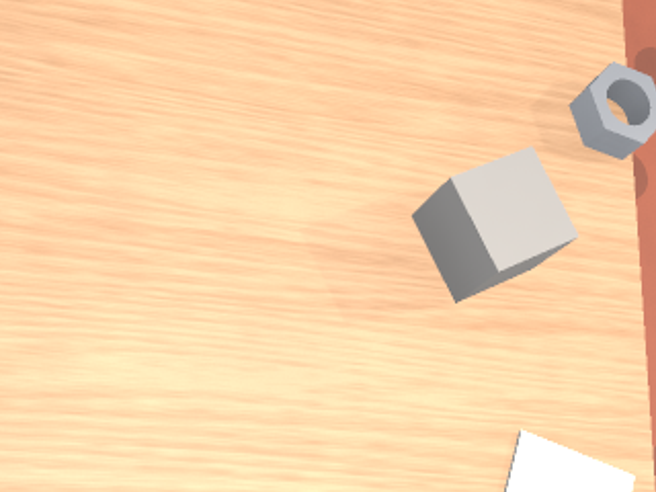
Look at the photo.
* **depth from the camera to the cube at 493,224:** 0.391 metres
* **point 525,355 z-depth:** 0.420 metres
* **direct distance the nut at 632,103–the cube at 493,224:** 0.117 metres
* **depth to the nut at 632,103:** 0.468 metres
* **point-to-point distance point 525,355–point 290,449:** 0.101 metres
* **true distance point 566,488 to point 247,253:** 0.145 metres
